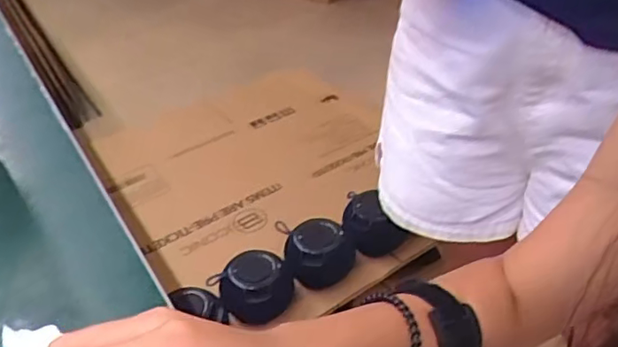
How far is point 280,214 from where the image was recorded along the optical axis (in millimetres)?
1357

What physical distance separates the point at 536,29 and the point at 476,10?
0.171ft

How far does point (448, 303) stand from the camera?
1.218ft

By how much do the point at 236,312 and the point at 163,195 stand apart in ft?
1.775

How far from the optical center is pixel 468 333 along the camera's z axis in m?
0.364

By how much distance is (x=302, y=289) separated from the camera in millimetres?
1108

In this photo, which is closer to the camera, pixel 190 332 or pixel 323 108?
pixel 190 332

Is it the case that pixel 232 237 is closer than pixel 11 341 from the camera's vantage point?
No

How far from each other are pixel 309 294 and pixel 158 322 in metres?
0.845

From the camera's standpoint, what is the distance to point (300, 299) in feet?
3.469

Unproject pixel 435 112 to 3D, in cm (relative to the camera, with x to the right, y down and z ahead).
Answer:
(13.8, -6.6, 61.9)

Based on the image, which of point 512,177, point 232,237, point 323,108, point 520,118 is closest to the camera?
point 520,118

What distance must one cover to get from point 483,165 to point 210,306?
0.563 m

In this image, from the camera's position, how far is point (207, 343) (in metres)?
0.249

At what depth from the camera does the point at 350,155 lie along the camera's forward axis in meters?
1.482

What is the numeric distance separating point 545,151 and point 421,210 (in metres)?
0.176

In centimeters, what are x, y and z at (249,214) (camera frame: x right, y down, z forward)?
(-13.8, 9.5, 131.2)

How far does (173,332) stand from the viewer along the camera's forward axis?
0.808 ft

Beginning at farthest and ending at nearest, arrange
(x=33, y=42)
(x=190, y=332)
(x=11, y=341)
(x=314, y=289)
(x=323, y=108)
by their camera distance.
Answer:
(x=33, y=42) > (x=323, y=108) > (x=314, y=289) > (x=11, y=341) > (x=190, y=332)

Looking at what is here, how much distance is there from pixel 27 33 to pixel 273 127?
0.998 meters

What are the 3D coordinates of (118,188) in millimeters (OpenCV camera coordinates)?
(-487, 37, 1446)

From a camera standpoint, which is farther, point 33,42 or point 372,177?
point 33,42

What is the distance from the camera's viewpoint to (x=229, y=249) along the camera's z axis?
1.246m
